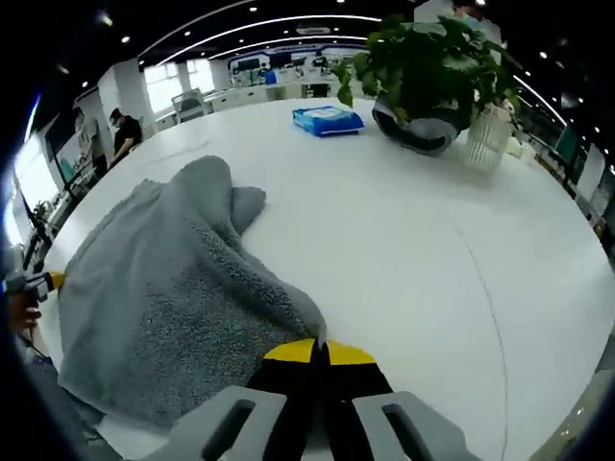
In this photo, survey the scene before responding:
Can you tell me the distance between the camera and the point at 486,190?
0.247m

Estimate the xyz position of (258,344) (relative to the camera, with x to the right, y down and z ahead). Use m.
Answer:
(-0.034, 0.058, 0.105)

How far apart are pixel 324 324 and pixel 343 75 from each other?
0.509m

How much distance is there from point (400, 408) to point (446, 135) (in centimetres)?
37.7

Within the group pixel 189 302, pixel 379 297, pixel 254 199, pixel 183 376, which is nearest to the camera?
pixel 183 376

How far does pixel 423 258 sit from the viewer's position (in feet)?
0.532

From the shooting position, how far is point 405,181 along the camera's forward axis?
0.815 ft

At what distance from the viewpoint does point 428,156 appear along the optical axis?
31.5cm

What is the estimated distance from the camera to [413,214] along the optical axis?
0.202m

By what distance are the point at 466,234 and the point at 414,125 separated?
228 mm

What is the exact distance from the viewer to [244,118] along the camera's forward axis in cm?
55.8

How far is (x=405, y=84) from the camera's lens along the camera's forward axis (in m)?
0.207

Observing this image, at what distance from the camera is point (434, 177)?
0.260m

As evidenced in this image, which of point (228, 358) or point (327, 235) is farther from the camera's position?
point (327, 235)

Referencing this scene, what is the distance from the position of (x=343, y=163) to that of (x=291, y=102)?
0.675 meters

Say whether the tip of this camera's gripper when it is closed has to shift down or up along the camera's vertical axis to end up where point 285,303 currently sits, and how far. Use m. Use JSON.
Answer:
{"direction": "up", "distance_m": 0.021}

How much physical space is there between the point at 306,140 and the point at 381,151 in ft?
0.471

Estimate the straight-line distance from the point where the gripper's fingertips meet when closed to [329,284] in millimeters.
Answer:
34

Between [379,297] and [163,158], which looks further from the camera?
[163,158]

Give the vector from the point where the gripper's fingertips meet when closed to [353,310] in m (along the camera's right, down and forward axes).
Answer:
(0.015, -0.010, 0.008)

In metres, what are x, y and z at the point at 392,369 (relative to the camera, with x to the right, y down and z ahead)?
(0.049, 0.079, 0.105)

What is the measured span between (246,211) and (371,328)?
16.0 cm

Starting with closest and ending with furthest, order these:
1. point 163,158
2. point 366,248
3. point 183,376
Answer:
point 183,376 < point 366,248 < point 163,158

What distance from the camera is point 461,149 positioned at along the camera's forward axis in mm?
372

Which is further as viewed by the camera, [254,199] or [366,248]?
[254,199]

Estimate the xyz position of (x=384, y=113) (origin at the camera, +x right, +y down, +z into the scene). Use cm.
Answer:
(13.4, -25.7, 31.8)

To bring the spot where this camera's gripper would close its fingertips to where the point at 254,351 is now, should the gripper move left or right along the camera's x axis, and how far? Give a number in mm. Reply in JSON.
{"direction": "left", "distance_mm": 47}
